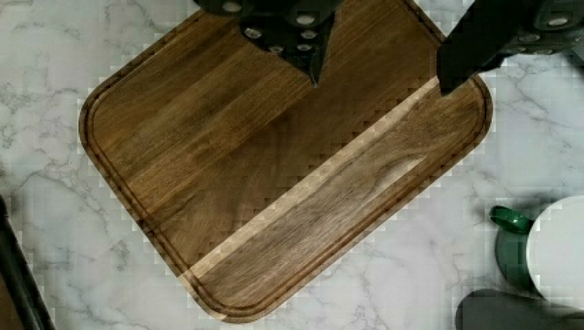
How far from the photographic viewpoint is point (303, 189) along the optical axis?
45.7 cm

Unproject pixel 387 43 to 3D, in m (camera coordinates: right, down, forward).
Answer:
(0.099, -0.130, 0.472)

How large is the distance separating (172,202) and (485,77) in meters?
0.376

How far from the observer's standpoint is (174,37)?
0.492 m

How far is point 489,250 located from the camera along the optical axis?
46.1cm

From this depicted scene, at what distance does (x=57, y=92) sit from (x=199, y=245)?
246mm

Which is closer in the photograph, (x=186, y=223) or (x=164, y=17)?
(x=186, y=223)

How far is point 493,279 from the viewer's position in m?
0.457

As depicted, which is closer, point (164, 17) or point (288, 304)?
point (288, 304)

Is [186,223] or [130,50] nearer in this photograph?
[186,223]

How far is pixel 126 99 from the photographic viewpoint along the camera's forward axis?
0.483 m

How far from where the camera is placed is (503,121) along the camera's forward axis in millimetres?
477

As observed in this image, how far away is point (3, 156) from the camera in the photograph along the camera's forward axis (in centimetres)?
48.8

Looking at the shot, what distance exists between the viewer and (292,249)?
452 mm

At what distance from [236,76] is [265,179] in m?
0.121

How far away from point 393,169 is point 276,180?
0.127m

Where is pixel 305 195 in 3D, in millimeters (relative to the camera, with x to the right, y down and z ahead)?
(7, 38, 456)

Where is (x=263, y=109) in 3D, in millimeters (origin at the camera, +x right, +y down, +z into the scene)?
(-38, -57, 470)

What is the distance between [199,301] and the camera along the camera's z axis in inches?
17.57

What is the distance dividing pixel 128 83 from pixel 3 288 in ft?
0.818

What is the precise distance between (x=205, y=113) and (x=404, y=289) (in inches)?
11.40
